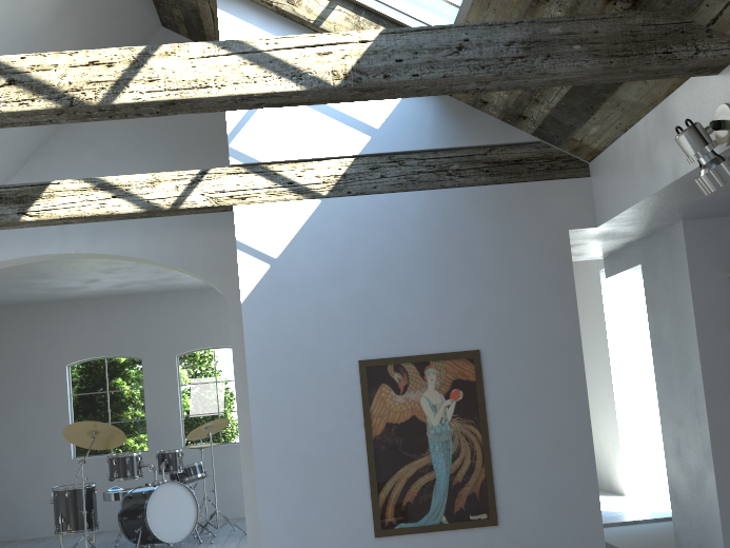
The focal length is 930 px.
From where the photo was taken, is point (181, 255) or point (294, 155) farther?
point (181, 255)

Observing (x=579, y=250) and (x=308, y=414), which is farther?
(x=579, y=250)

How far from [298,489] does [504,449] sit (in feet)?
4.09

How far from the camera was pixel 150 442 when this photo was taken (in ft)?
38.4

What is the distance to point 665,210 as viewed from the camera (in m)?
5.42

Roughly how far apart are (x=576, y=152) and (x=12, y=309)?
27.7 ft

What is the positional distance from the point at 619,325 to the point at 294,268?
19.8 ft

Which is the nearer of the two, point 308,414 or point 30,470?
point 308,414

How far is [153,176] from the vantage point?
18.6 ft

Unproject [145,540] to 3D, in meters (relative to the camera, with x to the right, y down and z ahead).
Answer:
(-2.24, 2.71, 9.39)

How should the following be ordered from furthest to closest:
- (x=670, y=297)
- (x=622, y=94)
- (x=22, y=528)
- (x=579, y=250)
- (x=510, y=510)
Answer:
(x=22, y=528) > (x=579, y=250) > (x=670, y=297) > (x=510, y=510) > (x=622, y=94)

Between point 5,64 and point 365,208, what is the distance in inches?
98.6

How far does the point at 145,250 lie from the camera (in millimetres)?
6869

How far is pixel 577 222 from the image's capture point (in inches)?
228

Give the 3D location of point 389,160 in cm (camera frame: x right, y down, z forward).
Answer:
(15, -70, 579)

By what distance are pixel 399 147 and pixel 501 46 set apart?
198 centimetres

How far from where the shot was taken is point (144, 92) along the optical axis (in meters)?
3.72

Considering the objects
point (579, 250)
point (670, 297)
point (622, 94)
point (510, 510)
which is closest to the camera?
point (622, 94)

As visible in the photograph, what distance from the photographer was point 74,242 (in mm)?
6842

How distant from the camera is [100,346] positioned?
38.8ft

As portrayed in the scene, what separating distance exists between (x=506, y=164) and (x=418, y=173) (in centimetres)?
55

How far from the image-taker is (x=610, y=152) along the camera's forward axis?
5474 mm

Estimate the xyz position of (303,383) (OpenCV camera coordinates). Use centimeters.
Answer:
(-37, 65, 555)
